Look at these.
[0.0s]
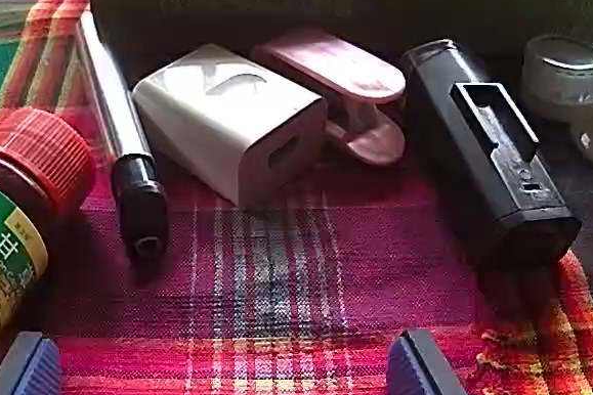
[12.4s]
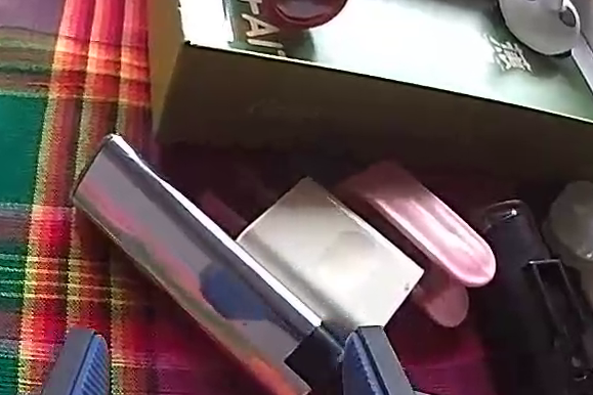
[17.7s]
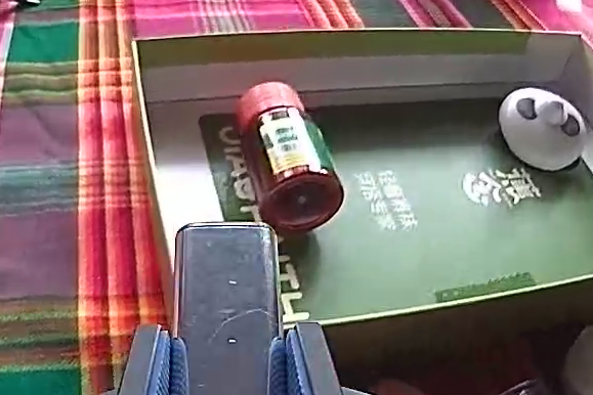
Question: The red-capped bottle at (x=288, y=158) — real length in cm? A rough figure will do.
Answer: 6 cm

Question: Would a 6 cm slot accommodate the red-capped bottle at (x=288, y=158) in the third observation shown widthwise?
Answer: yes

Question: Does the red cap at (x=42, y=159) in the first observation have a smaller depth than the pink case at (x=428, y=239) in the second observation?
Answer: yes

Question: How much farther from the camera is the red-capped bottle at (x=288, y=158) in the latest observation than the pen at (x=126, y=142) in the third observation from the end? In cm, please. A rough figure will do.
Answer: 8 cm

